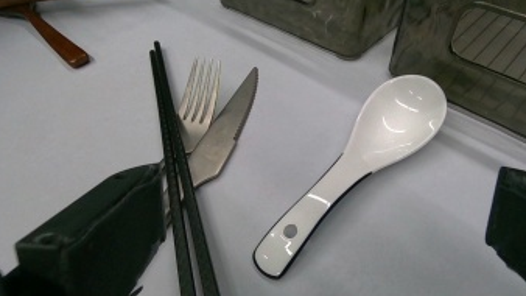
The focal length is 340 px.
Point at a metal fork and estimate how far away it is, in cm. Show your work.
Position in the image: (198, 95)
Opposite edges: (182, 100), (214, 110)
Size in the image = sqrt((214 - 182)**2 + (110 - 100)**2) = 34 px
True size ~ 2.1 cm
Depth = focal length * true size / size in the image = 340 * 2.1 / 34 = 21.0 cm
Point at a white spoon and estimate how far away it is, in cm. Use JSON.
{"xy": [364, 156], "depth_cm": 17.0}
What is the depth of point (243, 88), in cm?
22.6
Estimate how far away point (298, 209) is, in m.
0.154
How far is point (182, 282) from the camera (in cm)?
13.8
